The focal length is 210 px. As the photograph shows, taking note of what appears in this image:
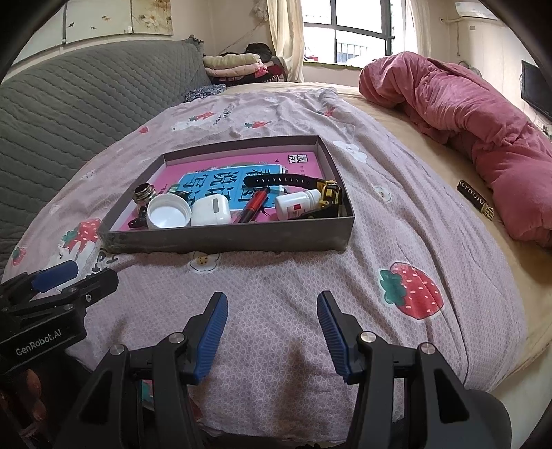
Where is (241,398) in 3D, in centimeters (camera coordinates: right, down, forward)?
(-2.4, 11.4, 12.3)

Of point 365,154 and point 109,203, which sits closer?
point 109,203

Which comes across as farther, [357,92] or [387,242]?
[357,92]

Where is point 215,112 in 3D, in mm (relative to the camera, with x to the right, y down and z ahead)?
(-213, -469, 647)

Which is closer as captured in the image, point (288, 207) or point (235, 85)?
point (288, 207)

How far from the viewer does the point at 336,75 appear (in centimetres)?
209.2

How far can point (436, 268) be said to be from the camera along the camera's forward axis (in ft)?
0.590

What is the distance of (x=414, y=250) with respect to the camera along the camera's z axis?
0.630 ft

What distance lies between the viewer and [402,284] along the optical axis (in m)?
0.166

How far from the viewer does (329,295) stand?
0.369 ft

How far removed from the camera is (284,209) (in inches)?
8.07

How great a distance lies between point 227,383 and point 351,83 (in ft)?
10.510

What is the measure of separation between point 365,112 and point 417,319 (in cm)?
76.3

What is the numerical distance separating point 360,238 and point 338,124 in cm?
43.3

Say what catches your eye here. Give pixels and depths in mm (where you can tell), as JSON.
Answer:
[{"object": "rumpled pink duvet", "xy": [466, 114]}, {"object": "white ribbed lid", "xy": [169, 211], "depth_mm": 208}, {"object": "small white bottle", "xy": [297, 204], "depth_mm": 206}, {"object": "white earbud case", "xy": [211, 211], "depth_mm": 214}, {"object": "black-strapped yellow watch", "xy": [328, 193], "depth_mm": 185}, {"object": "shallow grey box", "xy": [228, 238], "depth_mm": 195}]

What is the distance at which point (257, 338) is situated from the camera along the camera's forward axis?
14.9 centimetres

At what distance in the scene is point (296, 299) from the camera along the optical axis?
0.563 ft

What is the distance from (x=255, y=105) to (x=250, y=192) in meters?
0.568
